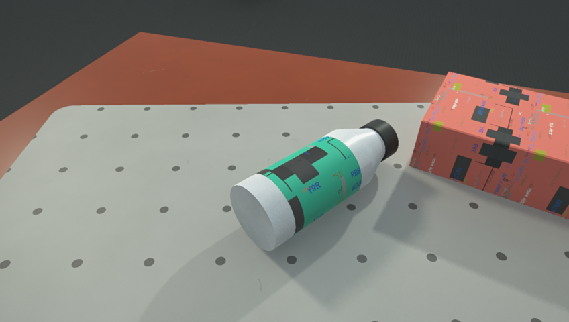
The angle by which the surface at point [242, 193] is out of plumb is 0 deg.
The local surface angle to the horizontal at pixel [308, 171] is 21 deg.
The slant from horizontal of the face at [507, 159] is 90 deg.
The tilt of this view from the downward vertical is 50 deg.
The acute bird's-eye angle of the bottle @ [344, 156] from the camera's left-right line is 41 deg.
